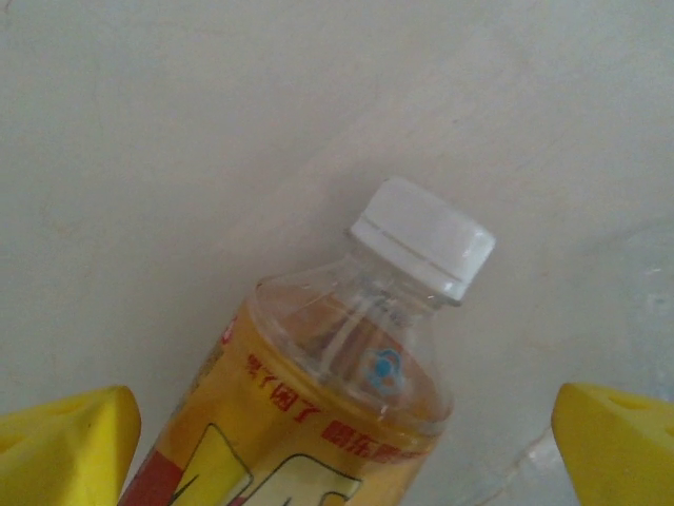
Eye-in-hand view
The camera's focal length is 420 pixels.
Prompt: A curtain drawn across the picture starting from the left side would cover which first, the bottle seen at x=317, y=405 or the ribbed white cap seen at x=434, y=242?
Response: the bottle

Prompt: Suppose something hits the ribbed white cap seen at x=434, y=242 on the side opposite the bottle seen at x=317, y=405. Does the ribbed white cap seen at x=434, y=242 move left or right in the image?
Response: left

